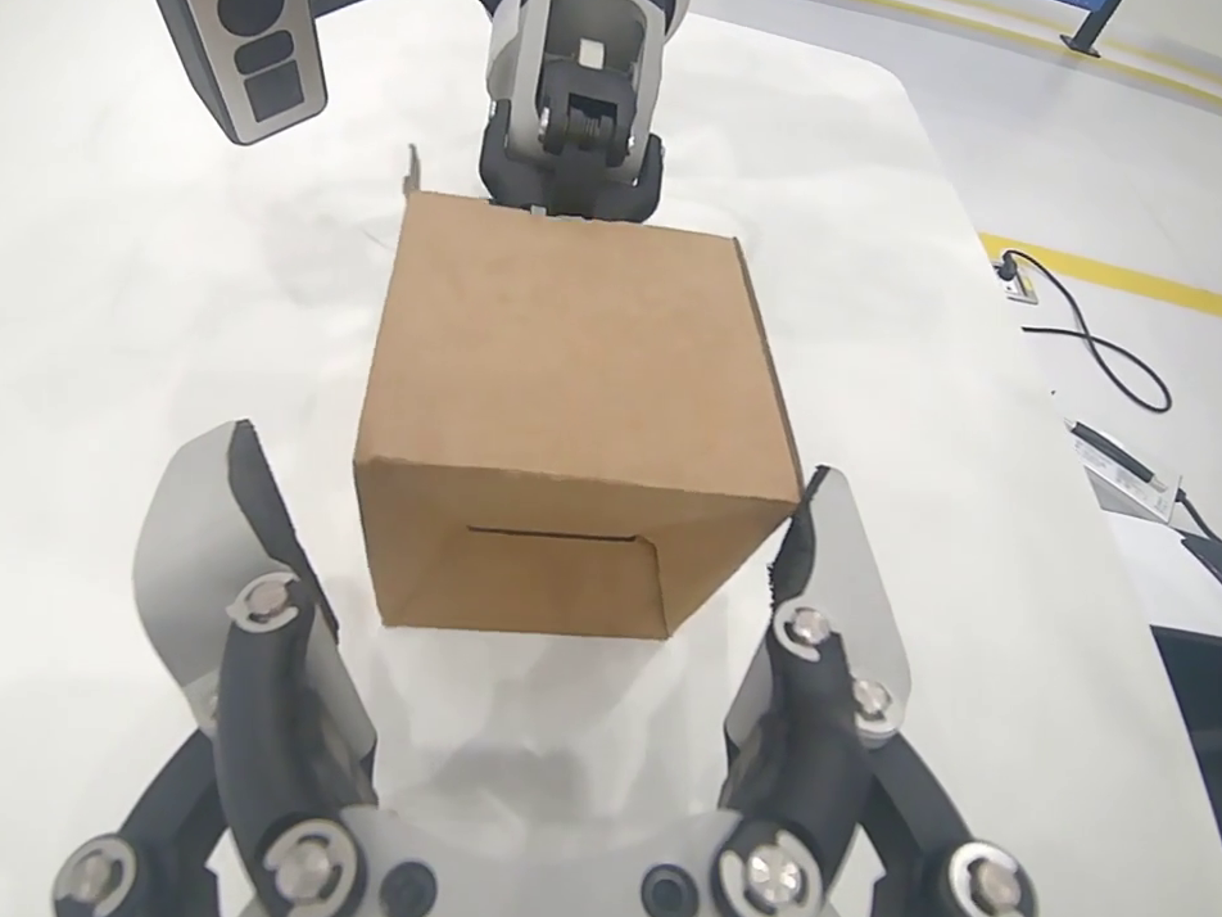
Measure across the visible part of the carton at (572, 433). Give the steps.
Real span ≈ 7.9 cm
Opposite edges: (364, 400), (800, 469)
Span in the image = √((800 - 364)² + (469 - 400)²) = 441 px
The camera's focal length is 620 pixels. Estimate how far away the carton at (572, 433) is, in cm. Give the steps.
Depth = focal length · real span / span in the image = 620 · 7.9 / 441 = 11.1 cm
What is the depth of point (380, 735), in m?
0.151
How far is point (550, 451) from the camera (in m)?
0.106
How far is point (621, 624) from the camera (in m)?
0.164
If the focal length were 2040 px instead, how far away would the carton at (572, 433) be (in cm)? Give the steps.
Depth = focal length · real span / span in the image = 2040 · 7.9 / 441 = 36.5 cm
